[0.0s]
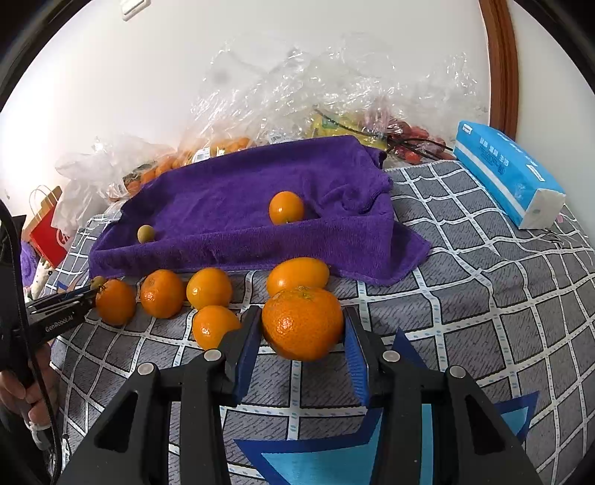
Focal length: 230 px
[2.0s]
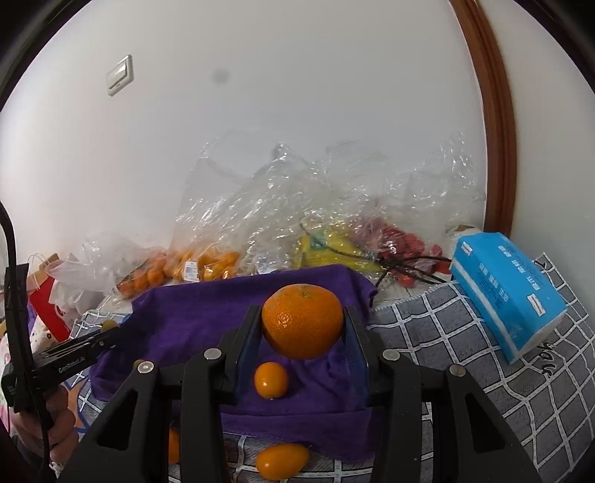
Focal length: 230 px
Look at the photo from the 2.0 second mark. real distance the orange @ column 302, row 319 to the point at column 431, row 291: 9 inches
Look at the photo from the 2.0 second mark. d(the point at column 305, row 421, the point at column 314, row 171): 10 inches
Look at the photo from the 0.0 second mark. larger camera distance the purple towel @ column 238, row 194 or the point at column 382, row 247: the purple towel @ column 238, row 194
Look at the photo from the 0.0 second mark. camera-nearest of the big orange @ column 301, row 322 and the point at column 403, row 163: the big orange @ column 301, row 322
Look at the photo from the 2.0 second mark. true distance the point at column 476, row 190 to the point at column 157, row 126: 24 inches
